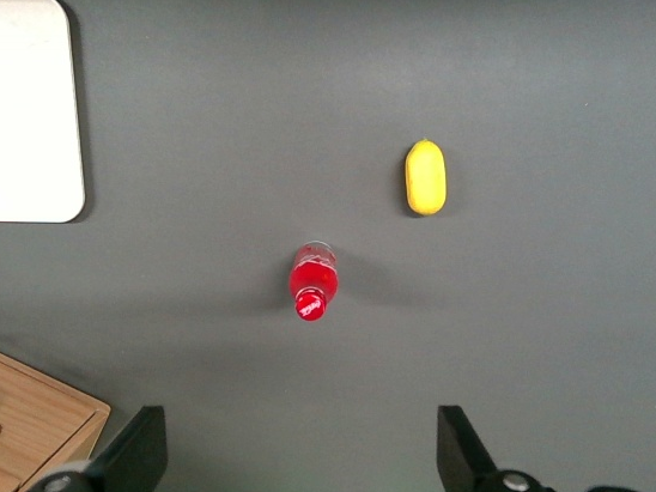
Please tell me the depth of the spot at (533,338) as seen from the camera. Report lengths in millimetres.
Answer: Around 615 millimetres.
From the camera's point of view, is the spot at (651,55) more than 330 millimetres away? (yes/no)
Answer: Yes.
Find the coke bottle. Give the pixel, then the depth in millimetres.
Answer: (311,284), 457 millimetres
